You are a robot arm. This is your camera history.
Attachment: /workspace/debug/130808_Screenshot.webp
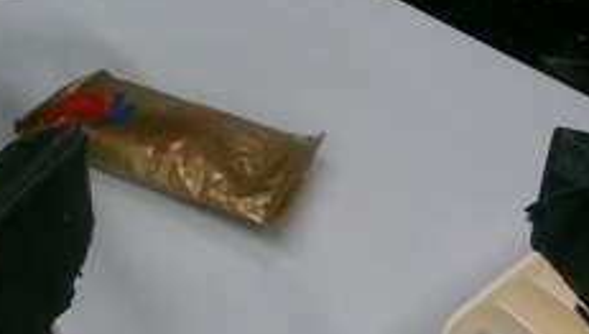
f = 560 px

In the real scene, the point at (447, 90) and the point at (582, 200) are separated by 44.6 cm, point to point.
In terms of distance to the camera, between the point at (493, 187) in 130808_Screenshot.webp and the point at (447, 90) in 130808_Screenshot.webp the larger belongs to the point at (447, 90) in 130808_Screenshot.webp.
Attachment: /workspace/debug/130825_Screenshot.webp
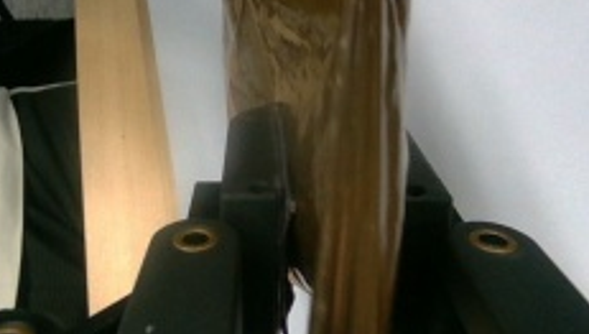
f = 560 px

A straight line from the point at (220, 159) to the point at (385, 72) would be 24.1 cm long.
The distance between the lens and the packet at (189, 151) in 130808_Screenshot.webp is 34.7 cm.
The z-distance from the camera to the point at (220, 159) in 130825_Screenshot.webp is 30.7 cm.
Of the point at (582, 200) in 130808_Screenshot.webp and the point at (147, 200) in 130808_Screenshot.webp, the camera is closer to the point at (582, 200) in 130808_Screenshot.webp.
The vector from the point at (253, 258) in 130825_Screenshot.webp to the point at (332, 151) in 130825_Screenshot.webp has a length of 1.9 cm.
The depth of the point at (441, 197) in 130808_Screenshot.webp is 39.2 cm.
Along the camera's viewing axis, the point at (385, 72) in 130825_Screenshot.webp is 7.2 cm out.
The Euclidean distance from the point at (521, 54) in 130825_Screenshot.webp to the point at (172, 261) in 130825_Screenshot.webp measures 31.6 cm.
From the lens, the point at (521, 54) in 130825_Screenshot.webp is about 33.6 cm away.
